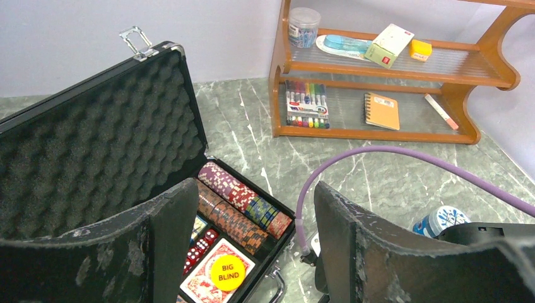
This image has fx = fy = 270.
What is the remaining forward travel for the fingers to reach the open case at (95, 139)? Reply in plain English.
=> Counting only the direction the gripper points, the open case at (95, 139) is ahead of the jaw tips by 0.136m.
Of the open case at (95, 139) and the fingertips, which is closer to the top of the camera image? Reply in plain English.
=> The open case at (95, 139) is closer to the top edge than the fingertips.
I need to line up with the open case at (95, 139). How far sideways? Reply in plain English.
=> With respect to the gripper tips, the lateral displacement of the open case at (95, 139) is 0.202m to the left.
